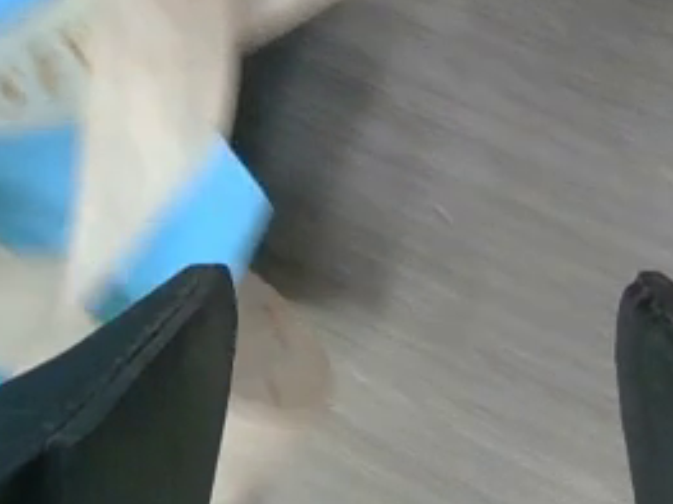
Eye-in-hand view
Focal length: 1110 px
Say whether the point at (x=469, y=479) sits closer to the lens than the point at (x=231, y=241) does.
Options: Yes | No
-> No
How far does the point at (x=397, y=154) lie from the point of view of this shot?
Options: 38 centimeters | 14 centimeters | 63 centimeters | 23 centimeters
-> 23 centimeters
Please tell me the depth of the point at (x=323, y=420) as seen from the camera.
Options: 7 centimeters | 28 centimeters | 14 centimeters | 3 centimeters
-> 28 centimeters
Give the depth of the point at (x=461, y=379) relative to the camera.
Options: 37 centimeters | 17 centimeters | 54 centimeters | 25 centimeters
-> 25 centimeters
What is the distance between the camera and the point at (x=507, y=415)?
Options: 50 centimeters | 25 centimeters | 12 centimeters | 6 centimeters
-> 25 centimeters
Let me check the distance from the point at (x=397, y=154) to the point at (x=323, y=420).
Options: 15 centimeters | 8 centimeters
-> 8 centimeters
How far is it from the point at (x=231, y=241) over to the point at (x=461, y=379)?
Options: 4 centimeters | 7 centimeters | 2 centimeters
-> 7 centimeters
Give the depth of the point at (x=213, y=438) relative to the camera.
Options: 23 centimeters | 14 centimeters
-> 14 centimeters
